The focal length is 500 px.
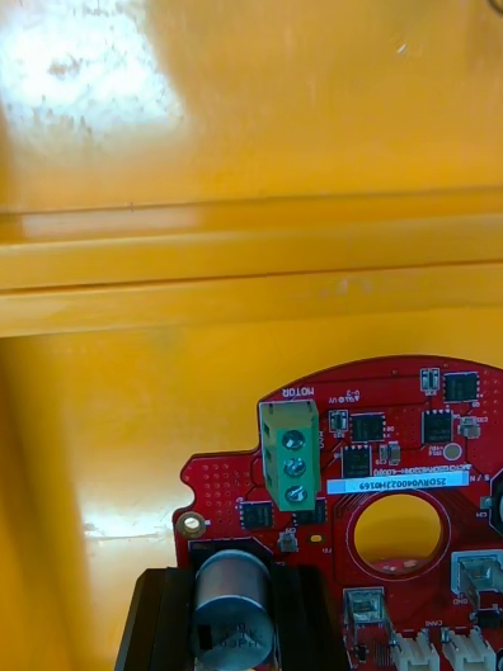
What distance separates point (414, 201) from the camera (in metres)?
0.211

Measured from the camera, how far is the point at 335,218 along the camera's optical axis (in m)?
0.172

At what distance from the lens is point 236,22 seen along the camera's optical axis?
0.198 m

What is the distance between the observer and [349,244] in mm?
164

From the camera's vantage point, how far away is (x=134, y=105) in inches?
8.05

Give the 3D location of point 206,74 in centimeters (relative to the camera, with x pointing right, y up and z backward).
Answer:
(-1.8, 10.6, -20.3)

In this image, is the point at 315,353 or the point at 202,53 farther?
the point at 315,353

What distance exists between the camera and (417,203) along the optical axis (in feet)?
0.673

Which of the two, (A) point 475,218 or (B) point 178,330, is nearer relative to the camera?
(A) point 475,218

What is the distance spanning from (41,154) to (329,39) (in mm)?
127

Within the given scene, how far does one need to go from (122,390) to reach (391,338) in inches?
5.25

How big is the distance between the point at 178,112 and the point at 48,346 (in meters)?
0.121

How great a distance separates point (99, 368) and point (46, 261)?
3.51 inches

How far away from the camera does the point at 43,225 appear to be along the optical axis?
199 mm

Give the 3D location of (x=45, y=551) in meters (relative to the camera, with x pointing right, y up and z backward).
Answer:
(-0.114, -0.119, -0.267)

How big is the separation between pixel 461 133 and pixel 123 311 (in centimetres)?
16.3

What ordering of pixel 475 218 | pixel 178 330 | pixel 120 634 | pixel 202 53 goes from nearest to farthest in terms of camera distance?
1. pixel 475 218
2. pixel 202 53
3. pixel 178 330
4. pixel 120 634

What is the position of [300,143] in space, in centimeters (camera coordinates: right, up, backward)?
(2.1, 8.1, -21.4)

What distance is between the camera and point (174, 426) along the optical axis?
0.820ft

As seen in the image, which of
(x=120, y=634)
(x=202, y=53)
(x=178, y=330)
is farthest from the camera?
(x=120, y=634)

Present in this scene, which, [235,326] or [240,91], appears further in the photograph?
[235,326]

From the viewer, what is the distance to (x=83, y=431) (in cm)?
24.8
